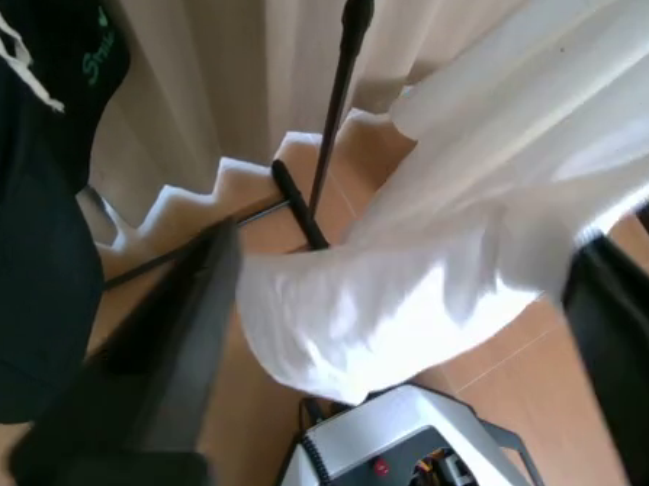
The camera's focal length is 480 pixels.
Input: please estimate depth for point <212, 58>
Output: around 91.3 centimetres
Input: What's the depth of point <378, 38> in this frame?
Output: around 103.3 centimetres
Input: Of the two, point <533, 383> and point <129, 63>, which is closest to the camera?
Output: point <129, 63>
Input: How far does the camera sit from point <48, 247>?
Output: around 55.5 centimetres
